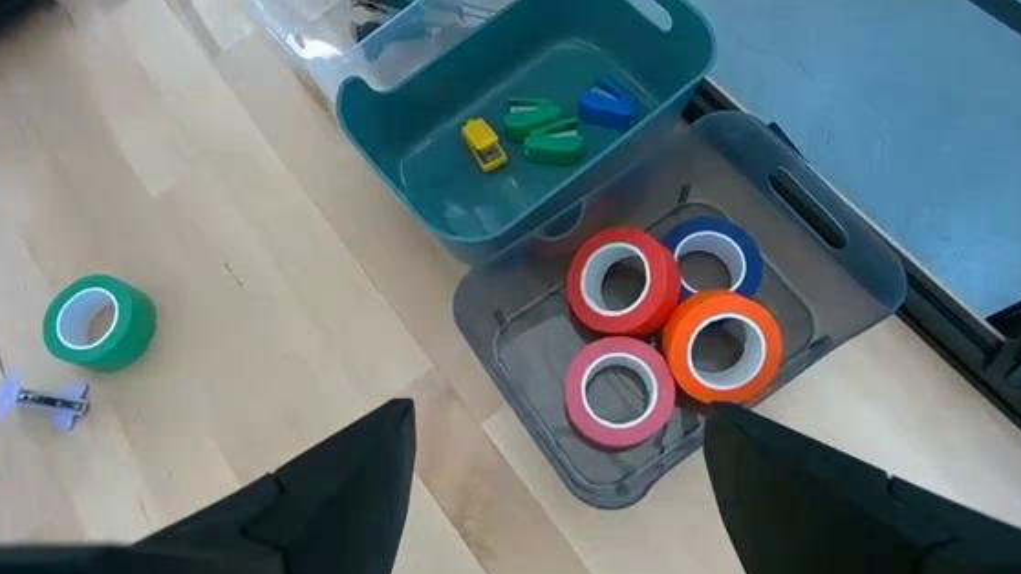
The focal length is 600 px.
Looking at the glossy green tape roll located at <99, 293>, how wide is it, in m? 0.067m
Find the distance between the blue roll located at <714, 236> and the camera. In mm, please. 357mm
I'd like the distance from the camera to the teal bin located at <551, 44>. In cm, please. 43.2cm
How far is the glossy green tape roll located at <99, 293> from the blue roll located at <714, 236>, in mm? 400mm
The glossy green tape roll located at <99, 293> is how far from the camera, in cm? 39.4cm
